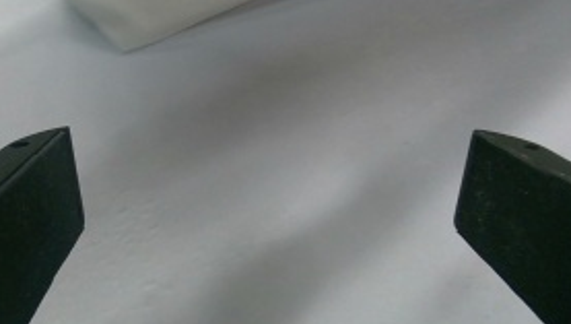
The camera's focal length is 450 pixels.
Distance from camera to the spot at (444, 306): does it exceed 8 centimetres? yes
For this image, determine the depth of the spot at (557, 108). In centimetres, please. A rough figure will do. around 17 centimetres
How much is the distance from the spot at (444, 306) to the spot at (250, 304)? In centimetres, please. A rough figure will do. around 5 centimetres
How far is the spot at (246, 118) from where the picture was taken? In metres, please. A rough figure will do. around 0.16 metres
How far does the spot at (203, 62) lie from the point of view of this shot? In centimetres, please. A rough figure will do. around 18 centimetres
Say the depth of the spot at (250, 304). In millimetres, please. around 129 millimetres
